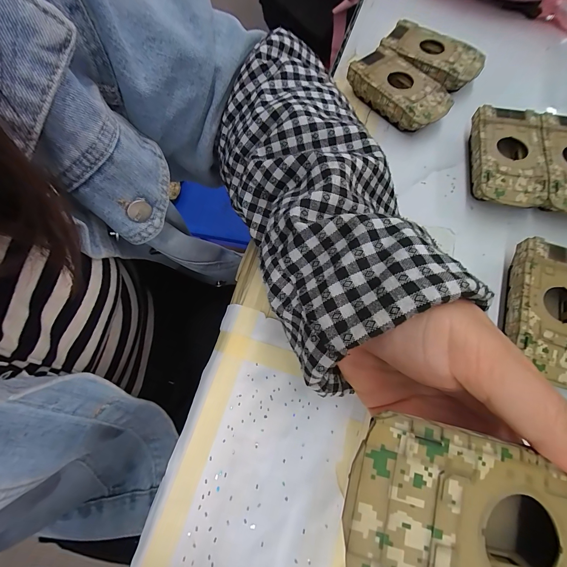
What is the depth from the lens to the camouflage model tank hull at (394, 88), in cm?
26.8
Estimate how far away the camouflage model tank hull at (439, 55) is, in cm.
28.2
